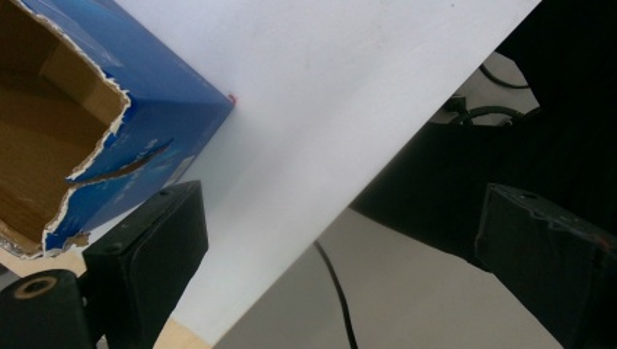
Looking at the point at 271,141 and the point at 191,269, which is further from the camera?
the point at 271,141

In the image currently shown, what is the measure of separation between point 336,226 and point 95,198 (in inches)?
33.61

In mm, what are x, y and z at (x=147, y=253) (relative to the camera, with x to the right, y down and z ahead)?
(-34, 17, 67)

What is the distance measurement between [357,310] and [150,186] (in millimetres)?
957

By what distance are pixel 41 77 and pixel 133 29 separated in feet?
0.383

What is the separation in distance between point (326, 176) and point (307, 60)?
4.22 inches

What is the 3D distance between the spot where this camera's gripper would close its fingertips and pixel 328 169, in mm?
187

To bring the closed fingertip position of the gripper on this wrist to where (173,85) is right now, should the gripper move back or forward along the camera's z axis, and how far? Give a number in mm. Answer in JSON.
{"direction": "forward", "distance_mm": 78}

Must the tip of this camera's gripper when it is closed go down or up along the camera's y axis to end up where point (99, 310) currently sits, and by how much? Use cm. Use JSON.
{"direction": "down", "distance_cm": 2.0}

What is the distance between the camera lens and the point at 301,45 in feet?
0.915

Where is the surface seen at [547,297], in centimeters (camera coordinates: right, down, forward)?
(5.5, 2.8, 7.2)

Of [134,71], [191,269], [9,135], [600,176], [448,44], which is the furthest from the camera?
[600,176]

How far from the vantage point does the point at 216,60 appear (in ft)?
0.928

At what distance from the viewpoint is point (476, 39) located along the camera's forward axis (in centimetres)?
27.6

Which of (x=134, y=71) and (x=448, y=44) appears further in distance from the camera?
(x=448, y=44)

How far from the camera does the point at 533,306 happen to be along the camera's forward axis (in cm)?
7.7

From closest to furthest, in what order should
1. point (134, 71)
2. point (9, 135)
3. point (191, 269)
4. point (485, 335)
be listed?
point (191, 269) < point (134, 71) < point (9, 135) < point (485, 335)

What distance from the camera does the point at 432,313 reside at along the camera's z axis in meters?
1.031

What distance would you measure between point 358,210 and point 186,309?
10.36 inches

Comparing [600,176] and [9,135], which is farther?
[600,176]

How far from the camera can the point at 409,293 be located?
101.8 centimetres

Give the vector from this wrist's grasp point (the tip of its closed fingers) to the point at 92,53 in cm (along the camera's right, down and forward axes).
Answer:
(-10.3, -6.0, 2.2)

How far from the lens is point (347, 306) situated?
3.374 feet

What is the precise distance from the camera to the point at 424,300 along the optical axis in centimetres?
102.2

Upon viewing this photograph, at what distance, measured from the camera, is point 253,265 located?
321 millimetres

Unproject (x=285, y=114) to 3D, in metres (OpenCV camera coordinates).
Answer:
(-0.021, -0.056, 0.291)
